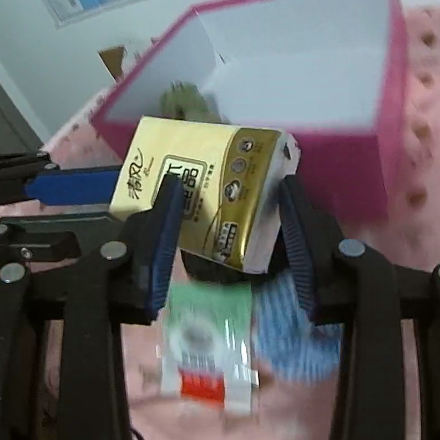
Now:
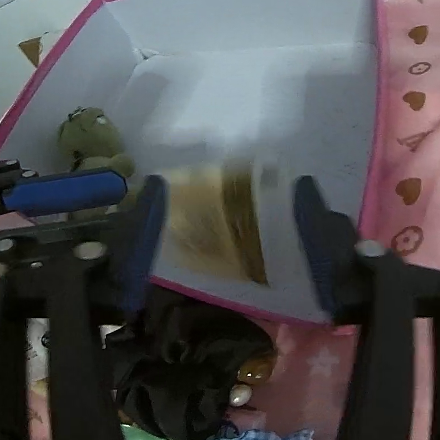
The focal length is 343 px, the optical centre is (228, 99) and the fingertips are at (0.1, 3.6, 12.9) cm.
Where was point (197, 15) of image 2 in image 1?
[268, 27]
